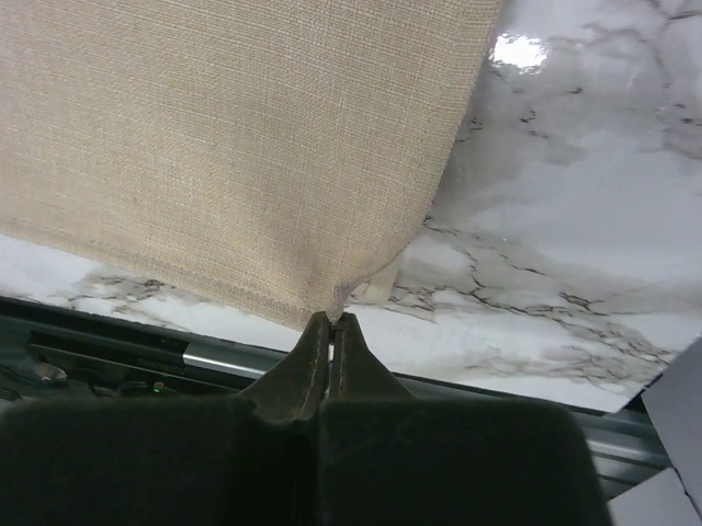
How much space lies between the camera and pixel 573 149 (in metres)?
0.135

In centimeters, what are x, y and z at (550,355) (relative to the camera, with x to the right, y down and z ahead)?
(9.6, 4.4, 20.9)

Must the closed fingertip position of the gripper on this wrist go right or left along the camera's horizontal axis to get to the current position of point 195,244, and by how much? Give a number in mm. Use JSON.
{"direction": "left", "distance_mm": 62}

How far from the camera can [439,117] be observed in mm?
132

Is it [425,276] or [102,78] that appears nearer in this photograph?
[102,78]

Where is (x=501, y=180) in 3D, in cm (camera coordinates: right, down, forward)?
(5.1, -2.9, 14.7)

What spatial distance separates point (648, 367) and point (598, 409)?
0.145 ft

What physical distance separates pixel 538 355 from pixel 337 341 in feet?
0.450

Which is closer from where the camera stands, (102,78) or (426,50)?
(426,50)

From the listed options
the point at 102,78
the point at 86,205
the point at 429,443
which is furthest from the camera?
the point at 86,205

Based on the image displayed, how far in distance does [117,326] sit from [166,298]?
6.7 cm

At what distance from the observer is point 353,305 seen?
20.9cm

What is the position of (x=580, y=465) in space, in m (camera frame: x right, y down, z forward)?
(0.017, 0.015, 0.031)

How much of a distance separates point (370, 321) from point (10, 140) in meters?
0.170

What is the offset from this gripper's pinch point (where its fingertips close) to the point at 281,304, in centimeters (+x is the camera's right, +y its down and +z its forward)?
(-2.6, -0.2, 4.4)

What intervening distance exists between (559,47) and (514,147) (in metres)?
0.031

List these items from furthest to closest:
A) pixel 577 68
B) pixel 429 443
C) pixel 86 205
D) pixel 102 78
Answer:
1. pixel 86 205
2. pixel 102 78
3. pixel 577 68
4. pixel 429 443

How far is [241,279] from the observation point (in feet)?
0.627

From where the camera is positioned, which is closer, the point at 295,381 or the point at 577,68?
the point at 295,381

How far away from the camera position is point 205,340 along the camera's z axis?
0.263m

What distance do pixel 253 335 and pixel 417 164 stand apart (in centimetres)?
14.6

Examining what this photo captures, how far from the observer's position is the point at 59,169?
17.5cm

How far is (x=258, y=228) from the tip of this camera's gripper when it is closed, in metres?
0.052

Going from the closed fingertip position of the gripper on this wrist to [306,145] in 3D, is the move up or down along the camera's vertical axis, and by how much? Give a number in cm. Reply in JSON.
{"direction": "up", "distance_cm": 6.1}

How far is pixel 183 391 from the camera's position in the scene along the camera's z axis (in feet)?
0.923

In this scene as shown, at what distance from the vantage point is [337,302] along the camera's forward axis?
181mm

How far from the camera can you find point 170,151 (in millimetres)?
159
